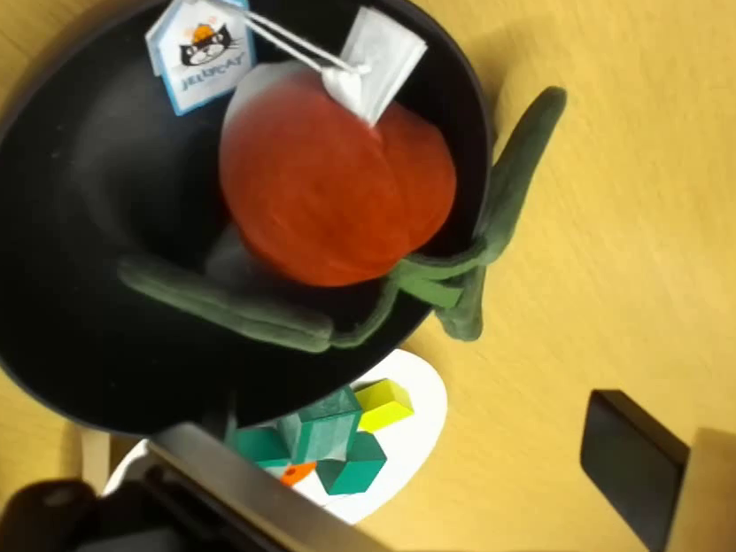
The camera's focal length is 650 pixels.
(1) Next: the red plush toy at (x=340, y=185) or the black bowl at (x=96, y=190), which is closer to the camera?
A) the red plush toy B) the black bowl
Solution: A
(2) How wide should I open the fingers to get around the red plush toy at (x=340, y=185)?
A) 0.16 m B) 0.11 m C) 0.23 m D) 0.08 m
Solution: D
